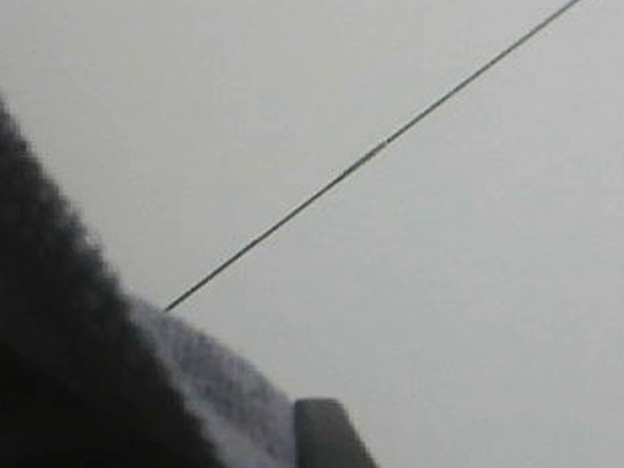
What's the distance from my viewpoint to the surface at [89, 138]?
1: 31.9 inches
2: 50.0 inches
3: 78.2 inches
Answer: 1
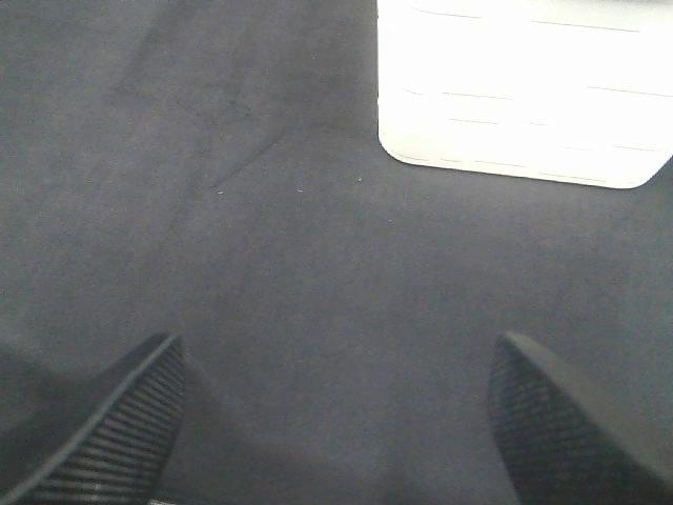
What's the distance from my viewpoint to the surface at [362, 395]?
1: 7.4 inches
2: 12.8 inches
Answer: 2
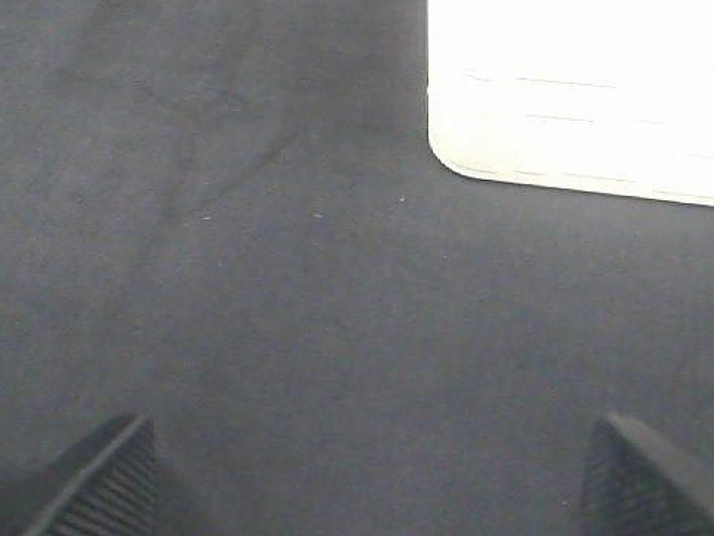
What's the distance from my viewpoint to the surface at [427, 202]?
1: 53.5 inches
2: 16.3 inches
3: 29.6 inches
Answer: 2
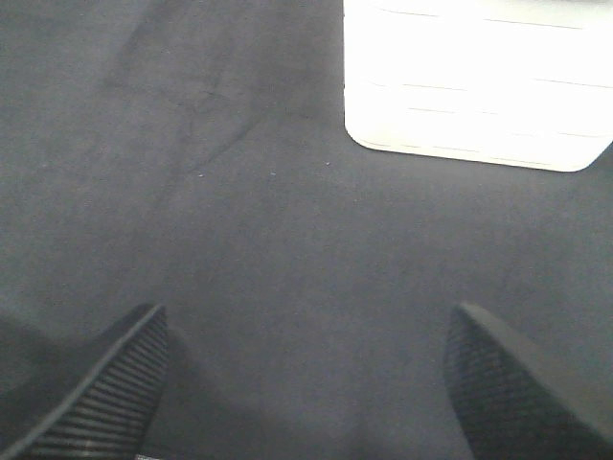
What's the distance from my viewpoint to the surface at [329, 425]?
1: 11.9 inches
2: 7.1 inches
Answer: 1
